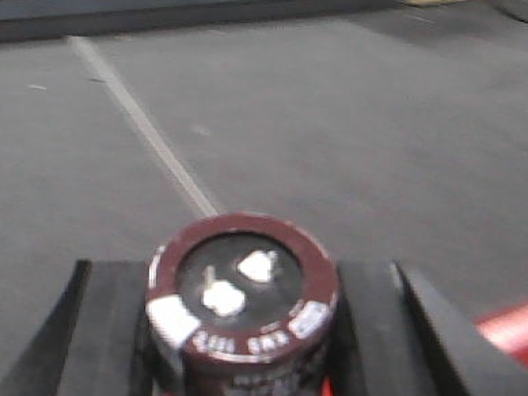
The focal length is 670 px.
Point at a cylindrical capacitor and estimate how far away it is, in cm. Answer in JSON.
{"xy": [244, 358], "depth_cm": 9.6}
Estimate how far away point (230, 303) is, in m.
0.103
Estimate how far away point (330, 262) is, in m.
0.108
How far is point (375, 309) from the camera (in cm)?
10.2
